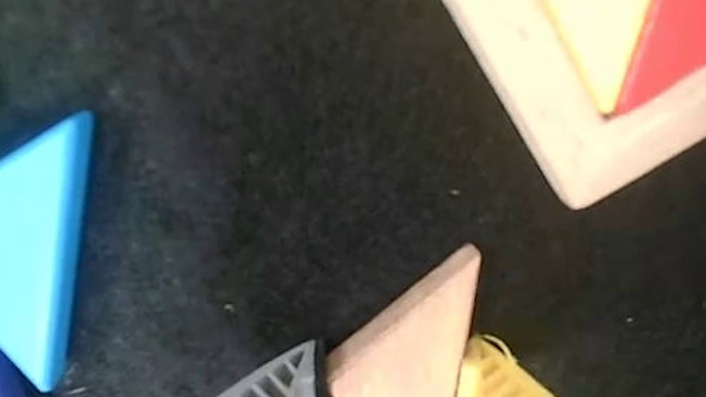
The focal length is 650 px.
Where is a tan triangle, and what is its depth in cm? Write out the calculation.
Position in the image: (405, 372)
Edges: (334, 350), (459, 371)
Size in the image = √((459 - 334)² + (371 - 350)²) = 127 px
Actual size ≈ 2.2 cm
Distance from the camera = focal length · actual size / size in the image = 650 · 2.2 / 127 = 11.3 cm
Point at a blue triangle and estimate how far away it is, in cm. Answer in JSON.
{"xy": [13, 240], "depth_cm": 9.6}
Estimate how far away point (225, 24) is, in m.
0.092
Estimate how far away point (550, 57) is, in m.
0.088
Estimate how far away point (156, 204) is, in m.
0.103
